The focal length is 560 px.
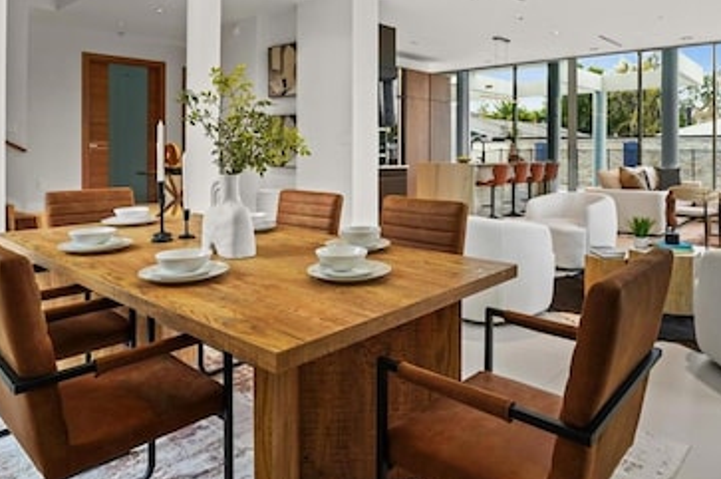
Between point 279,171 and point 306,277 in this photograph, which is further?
point 279,171

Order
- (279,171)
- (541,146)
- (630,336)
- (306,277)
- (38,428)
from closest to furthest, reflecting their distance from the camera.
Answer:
1. (630,336)
2. (38,428)
3. (306,277)
4. (279,171)
5. (541,146)

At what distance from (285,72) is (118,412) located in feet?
20.1

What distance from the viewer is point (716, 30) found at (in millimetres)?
7429

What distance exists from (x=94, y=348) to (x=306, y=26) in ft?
17.3

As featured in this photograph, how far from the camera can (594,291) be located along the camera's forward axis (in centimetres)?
105

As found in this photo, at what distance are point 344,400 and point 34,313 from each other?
1.00 m

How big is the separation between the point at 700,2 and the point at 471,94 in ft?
19.8

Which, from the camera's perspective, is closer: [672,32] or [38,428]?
[38,428]

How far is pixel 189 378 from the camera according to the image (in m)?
1.79

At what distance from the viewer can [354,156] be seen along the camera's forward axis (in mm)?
6188

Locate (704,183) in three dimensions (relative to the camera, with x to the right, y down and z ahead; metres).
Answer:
(5.80, -0.94, 8.89)

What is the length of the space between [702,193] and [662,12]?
2.46 m

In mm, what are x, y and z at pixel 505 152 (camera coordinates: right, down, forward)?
(3060, -1850, 11373)

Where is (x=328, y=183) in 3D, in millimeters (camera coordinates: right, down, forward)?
(-340, -670, 6524)

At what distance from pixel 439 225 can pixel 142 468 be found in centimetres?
143

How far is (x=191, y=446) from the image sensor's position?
238 cm

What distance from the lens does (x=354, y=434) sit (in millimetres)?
2040

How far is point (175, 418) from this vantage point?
162 cm

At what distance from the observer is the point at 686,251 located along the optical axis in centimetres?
356

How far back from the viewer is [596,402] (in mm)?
1078

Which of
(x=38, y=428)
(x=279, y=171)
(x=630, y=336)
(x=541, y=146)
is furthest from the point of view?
(x=541, y=146)
